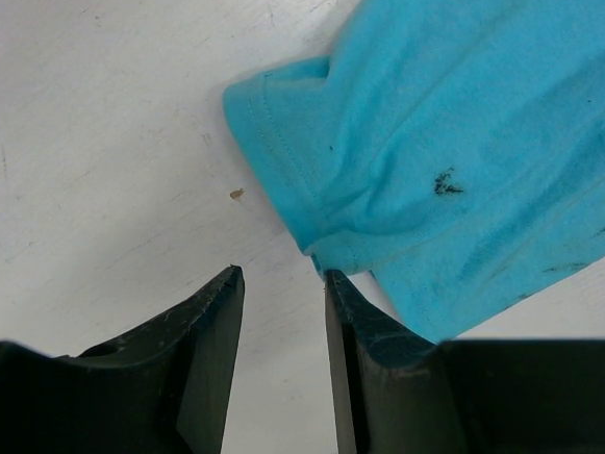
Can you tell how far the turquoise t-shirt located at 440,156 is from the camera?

17.0 centimeters

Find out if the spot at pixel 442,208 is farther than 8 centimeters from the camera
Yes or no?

yes

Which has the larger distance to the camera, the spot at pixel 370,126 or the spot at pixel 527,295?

the spot at pixel 527,295

